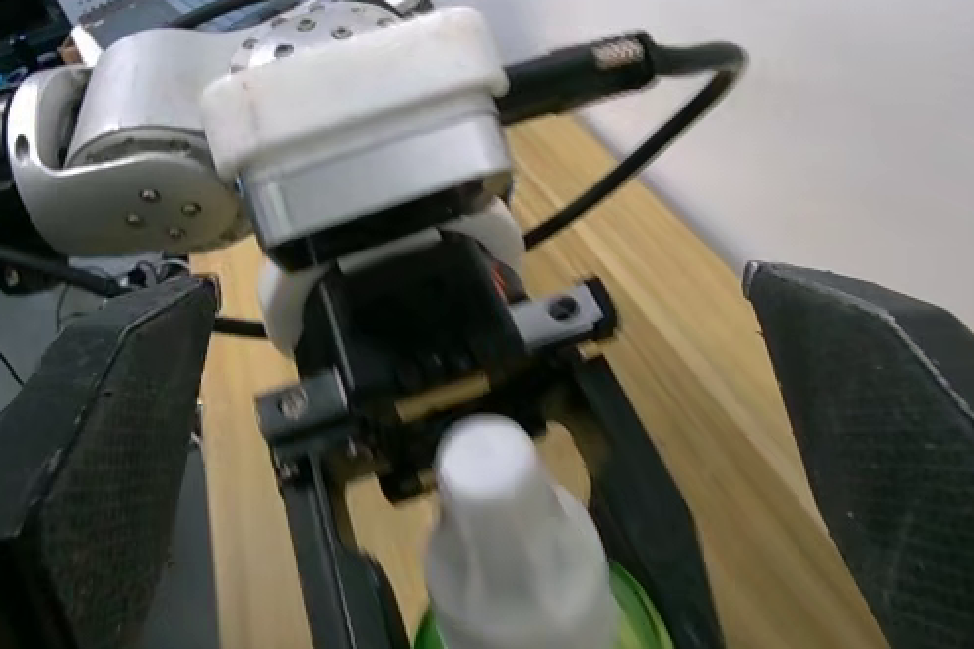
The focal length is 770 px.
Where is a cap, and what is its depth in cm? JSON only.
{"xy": [507, 529], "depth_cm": 10.1}
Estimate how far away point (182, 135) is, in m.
0.198
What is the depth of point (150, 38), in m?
0.212
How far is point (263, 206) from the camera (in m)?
0.116
